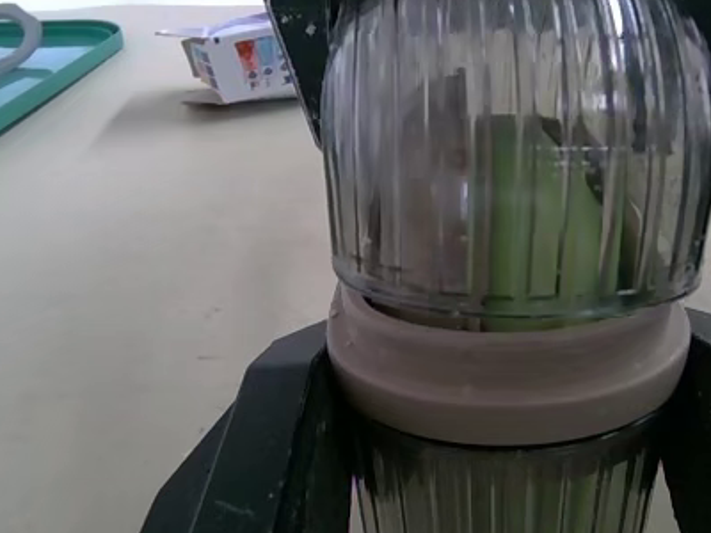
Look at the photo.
Say the depth of the green soap seen at [527, 217]. Roughly is fine. Reply in plain English.
=> 6 centimetres or so.
Range to the small printed box seen at [239, 57]? Roughly is fine. Reply in plain English.
=> About 34 centimetres from the camera.
Distance from the small printed box seen at [239, 57] to the green soap seen at [527, 217]? Roughly is fine. Reply in plain English.
=> Roughly 31 centimetres.
depth of the point at [276, 436]
Roughly is fine. Reply in plain English.
=> Roughly 7 centimetres.
